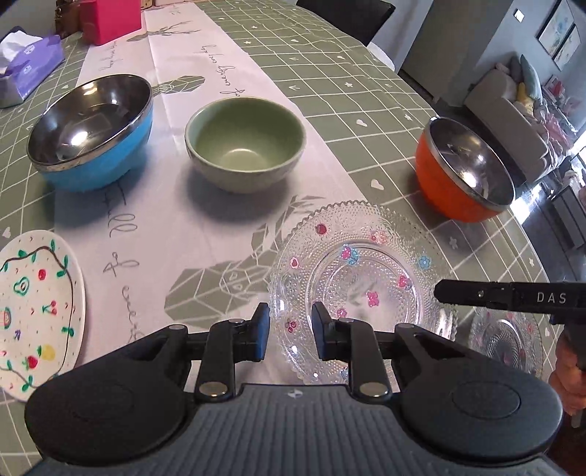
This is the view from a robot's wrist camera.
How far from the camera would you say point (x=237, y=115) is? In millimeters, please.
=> 231mm.
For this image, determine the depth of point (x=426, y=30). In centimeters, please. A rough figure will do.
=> 176cm.
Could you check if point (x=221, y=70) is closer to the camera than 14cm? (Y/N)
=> N.
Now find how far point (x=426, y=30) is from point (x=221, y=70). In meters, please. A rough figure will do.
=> 2.66m.
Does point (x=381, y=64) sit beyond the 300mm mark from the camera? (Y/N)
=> Y.
